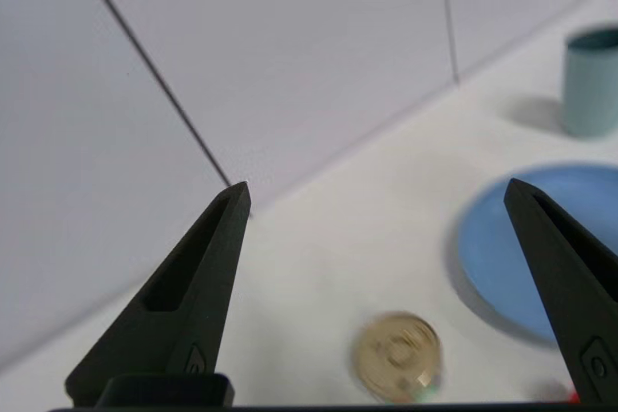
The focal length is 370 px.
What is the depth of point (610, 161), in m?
0.391
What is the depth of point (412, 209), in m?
0.430
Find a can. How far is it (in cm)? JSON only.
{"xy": [397, 356], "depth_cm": 27.2}
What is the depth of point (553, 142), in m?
0.440
